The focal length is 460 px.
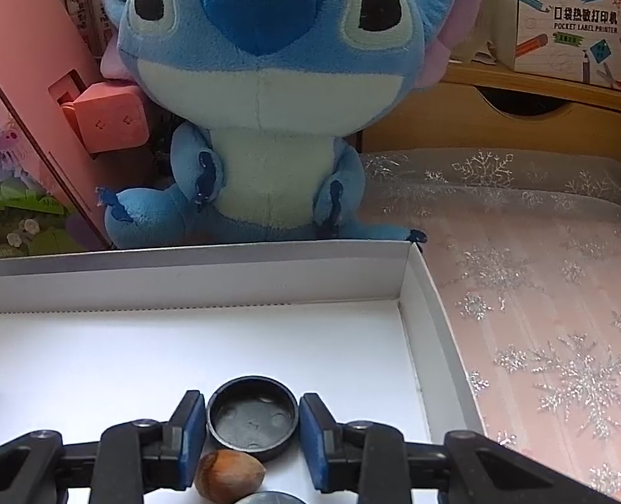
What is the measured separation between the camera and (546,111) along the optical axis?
30.2 cm

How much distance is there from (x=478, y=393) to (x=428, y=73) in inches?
6.74

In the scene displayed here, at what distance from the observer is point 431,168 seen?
303 mm

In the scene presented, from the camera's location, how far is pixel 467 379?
14.7cm

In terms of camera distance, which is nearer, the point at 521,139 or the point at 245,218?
the point at 245,218

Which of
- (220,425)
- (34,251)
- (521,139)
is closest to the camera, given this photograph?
(220,425)

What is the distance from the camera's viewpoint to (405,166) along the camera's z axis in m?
0.304

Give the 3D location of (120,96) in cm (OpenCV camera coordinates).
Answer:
(-9.8, -8.5, 22.4)

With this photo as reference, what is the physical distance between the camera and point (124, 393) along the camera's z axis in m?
0.178

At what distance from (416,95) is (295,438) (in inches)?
9.28

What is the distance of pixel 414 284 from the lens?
20.1 centimetres

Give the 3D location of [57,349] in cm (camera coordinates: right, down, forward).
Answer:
(-12.0, 4.6, 19.5)

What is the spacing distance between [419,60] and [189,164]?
12.3 cm

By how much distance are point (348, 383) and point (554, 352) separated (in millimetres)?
104

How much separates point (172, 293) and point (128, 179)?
9.2cm

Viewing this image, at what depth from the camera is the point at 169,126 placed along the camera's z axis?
0.807ft

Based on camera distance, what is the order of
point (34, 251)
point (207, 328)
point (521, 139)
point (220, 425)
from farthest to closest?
point (521, 139), point (34, 251), point (207, 328), point (220, 425)

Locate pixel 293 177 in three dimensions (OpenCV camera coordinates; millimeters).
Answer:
(-8, -35, 216)

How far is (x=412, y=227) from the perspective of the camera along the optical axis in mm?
273

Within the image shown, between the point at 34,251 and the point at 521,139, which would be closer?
the point at 34,251

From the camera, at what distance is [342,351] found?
198 millimetres

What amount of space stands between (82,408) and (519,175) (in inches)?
11.86
